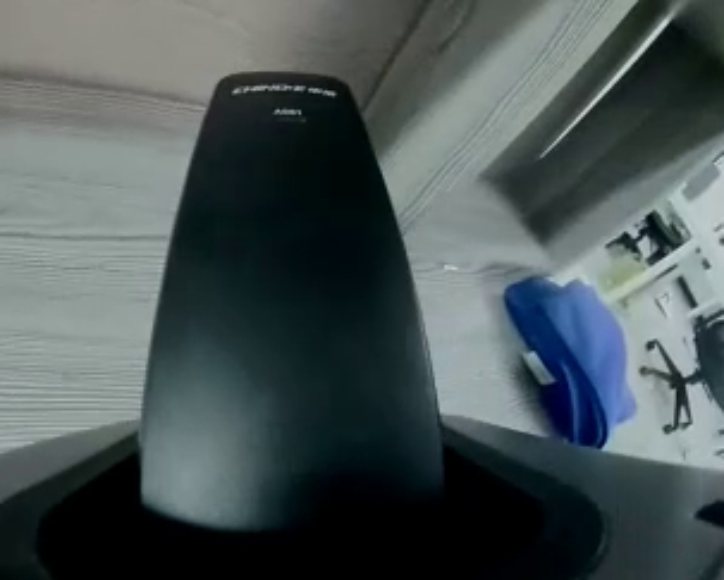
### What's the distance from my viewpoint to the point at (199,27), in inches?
7.5 inches

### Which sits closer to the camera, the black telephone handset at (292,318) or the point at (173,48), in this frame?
the black telephone handset at (292,318)

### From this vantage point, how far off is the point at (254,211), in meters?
0.091 meters

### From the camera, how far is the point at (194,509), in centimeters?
6.4 centimeters

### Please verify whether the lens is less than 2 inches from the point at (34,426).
no

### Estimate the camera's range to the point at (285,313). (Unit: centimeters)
8.2 centimeters

